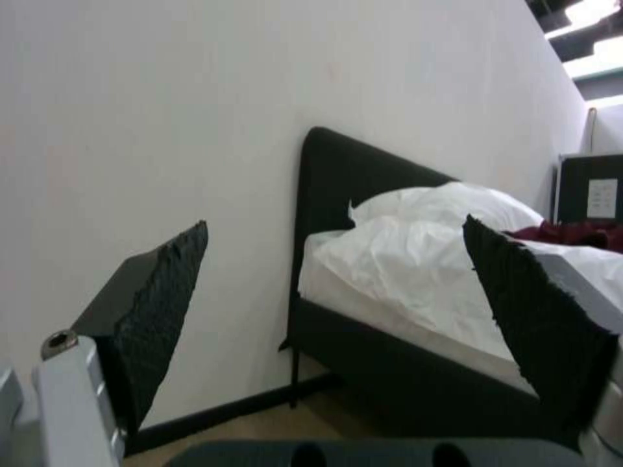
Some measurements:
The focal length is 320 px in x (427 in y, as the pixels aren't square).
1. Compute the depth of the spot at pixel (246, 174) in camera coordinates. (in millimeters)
Approximately 1131 millimeters.
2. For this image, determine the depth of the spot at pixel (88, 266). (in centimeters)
84.7 centimeters, roughly.
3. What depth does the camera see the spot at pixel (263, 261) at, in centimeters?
119.9 centimeters, roughly.
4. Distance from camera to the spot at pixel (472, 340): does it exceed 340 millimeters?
Yes.
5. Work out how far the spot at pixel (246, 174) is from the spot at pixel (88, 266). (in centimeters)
The distance is about 52.1 centimeters.
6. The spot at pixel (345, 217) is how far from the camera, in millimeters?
Around 1376 millimeters.
